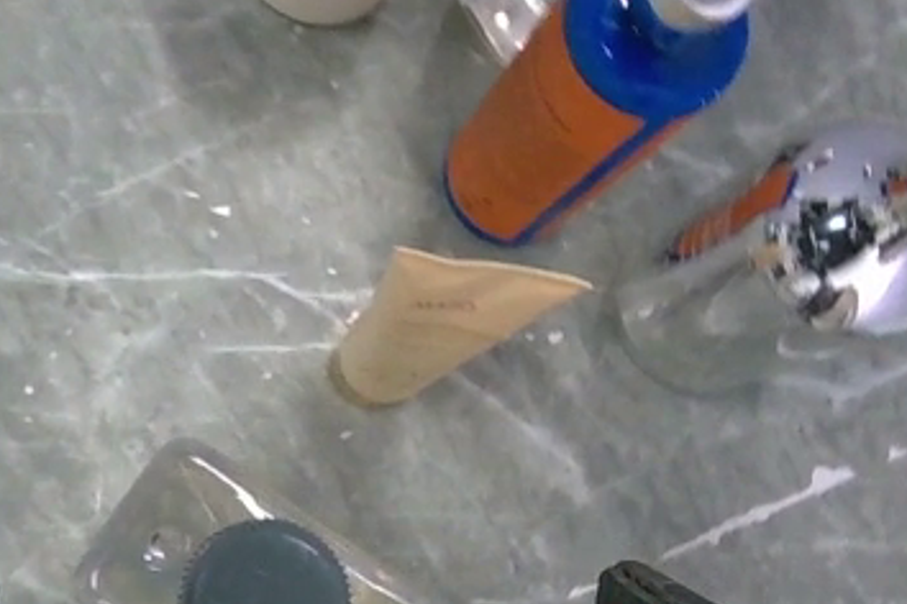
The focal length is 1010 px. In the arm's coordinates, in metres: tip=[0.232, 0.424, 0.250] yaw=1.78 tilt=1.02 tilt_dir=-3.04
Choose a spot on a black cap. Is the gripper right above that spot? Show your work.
Black cap: pixel (267, 589)
Spot straight below the gripper: (274, 573)
Gap right in the picture ≈ -0.001 m
Gap up in the picture ≈ -0.003 m
Picture right, in the arm's axes = (cos(yaw), sin(yaw)) = (cos(1.78), sin(1.78)) = (-0.208, 0.978)
Picture up, in the arm's axes = (-sin(yaw), cos(yaw)) = (-0.978, -0.208)
Move = gap right × picture right + gap up × picture up = -0.001 × (-0.208, 0.978) + (-0.003) × (-0.978, -0.208) = (0.003, 0.000) m
Goal = tip + move = (0.232, 0.424) + (0.003, 0.000) = (0.235, 0.424) m
Distance to move = √(0.003² + 0.000²) = 0.003 m
Lined up (within 0.02 m)? 0.003 < 0.02, so yes
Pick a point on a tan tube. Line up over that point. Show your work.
Tan tube: pixel (436, 310)
Spot straight below the gripper: (274, 573)
Gap right in the picture ≈ 0.054 m
Gap up in the picture ≈ 0.075 m
Picture right, in the arm's axes = (cos(yaw), sin(yaw)) = (cos(1.78), sin(1.78)) = (-0.208, 0.978)
Picture up, in the arm's axes = (-sin(yaw), cos(yaw)) = (-0.978, -0.208)
Move = gap right × picture right + gap up × picture up = 0.054 × (-0.208, 0.978) + 0.075 × (-0.978, -0.208) = (-0.085, 0.037) m
Goal = tip + move = (0.232, 0.424) + (-0.085, 0.037) = (0.147, 0.461) m
Distance to move = √((-0.085)² + 0.037²) = 0.093 m
Lined up already (within 0.02 m)? 0.093 ≥ 0.02, so no
